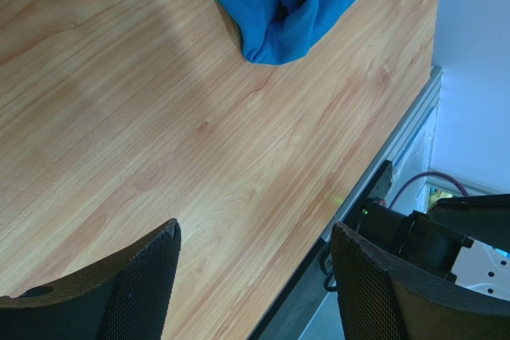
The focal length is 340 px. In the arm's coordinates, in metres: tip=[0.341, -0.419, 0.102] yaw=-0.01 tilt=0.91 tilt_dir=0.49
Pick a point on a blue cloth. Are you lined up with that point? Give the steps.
Blue cloth: at (284, 18)
Spot straight below the gripper: (142, 167)
Error right in the picture ≈ 0.104 m
Error up in the picture ≈ 0.078 m
Picture right, in the arm's axes = (cos(yaw), sin(yaw)) = (cos(-0.01), sin(-0.01)) = (1.000, -0.010)
Picture up, in the arm's axes = (-sin(yaw), cos(yaw)) = (0.010, 1.000)
Move = error right × picture right + error up × picture up = 0.104 × (1.000, -0.010) + 0.078 × (0.010, 1.000) = (0.105, 0.077) m
Goal = tip + move = (0.341, -0.419) + (0.105, 0.077) = (0.446, -0.342) m
Distance to move = √(0.105² + 0.077²) = 0.130 m
Lined up (within 0.02 m)? 0.130 ≥ 0.02, so no
